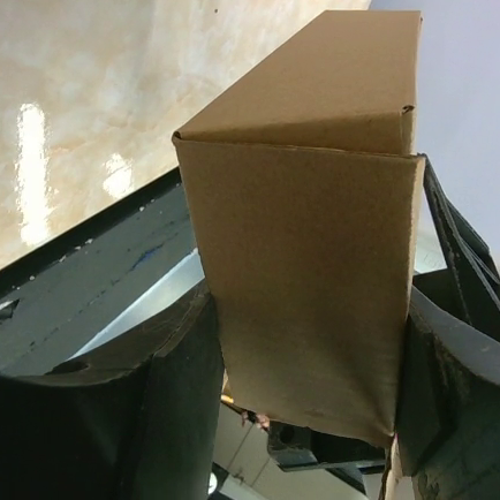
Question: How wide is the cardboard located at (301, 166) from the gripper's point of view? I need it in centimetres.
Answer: 5.0 centimetres.

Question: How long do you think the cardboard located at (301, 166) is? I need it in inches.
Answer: 5.0 inches.

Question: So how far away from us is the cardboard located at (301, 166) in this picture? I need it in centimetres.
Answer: 9.0 centimetres.

